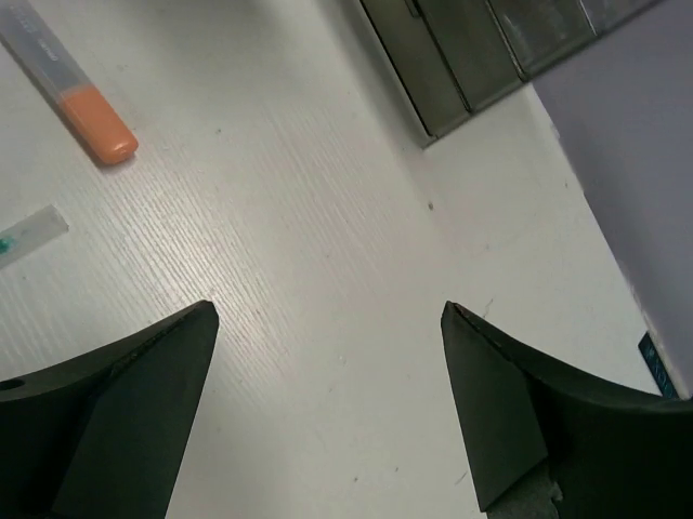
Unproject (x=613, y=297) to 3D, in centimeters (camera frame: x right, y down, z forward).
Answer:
(30.9, 3.7, 48.7)

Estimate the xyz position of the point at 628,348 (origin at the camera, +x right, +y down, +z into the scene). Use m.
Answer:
(0.327, 0.096, 0.487)

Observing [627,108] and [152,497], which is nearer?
[152,497]

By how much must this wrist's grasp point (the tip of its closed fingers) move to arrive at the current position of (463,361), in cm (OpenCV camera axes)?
(4.1, 1.2, -2.3)

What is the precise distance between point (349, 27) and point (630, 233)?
1.317 feet

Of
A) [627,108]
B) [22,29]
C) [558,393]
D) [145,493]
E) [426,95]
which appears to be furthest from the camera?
[627,108]

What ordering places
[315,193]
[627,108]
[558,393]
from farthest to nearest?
[627,108], [315,193], [558,393]

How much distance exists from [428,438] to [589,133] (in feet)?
1.270

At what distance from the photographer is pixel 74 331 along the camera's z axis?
23.7cm

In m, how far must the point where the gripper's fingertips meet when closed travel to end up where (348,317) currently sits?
0.172

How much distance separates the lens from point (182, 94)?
0.288m

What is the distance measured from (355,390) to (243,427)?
0.085 m

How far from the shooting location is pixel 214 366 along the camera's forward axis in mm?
269

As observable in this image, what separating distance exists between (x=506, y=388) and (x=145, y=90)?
28.6cm

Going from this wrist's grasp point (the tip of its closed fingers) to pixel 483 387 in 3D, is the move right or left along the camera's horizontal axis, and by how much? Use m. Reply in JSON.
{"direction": "right", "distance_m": 0.041}

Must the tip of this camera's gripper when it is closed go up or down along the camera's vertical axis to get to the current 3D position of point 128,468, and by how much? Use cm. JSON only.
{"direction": "down", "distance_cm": 2.8}

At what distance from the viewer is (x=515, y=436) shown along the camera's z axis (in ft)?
0.289

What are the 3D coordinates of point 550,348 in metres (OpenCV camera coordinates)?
(0.204, 0.083, 0.421)

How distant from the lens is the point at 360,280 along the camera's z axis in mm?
330

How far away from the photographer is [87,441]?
0.251 ft

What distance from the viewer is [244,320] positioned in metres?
0.282

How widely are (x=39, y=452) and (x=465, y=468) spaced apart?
1.138 ft

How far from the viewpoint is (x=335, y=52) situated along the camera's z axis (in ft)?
1.161

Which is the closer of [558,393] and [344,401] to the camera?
[558,393]

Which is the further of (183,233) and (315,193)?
(315,193)

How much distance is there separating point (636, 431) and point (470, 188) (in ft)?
1.223

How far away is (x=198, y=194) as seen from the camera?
0.282 meters
